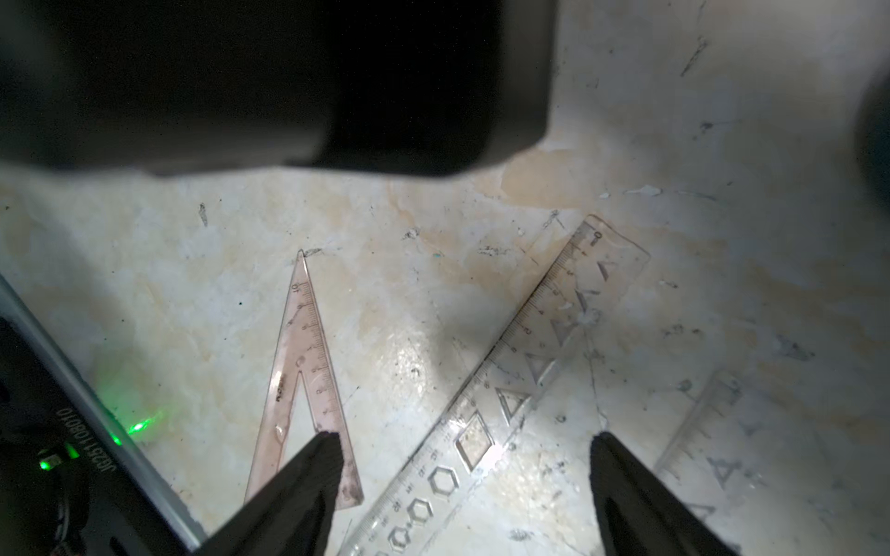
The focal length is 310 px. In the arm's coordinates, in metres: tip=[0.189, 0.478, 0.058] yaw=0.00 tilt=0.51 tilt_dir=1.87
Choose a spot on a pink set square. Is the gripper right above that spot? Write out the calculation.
Pink set square: at (308, 366)
Spot straight below the gripper: (476, 392)
Gap right in the picture ≈ -0.085 m
Gap up in the picture ≈ 0.007 m
Picture right, in the arm's axes = (cos(yaw), sin(yaw)) = (cos(0.00), sin(0.00)) = (1.000, 0.000)
Picture up, in the arm's axes = (-sin(yaw), cos(yaw)) = (0.000, 1.000)
Move = gap right · picture right + gap up · picture up = -0.085 · (1.000, 0.000) + 0.007 · (0.000, 1.000) = (-0.085, 0.007) m
Goal = tip + move = (0.189, 0.478) + (-0.085, 0.007) = (0.104, 0.485) m
Distance to move = √((-0.085)² + 0.007²) = 0.085 m
Lined up (within 0.02 m)? 0.085 ≥ 0.02, so no
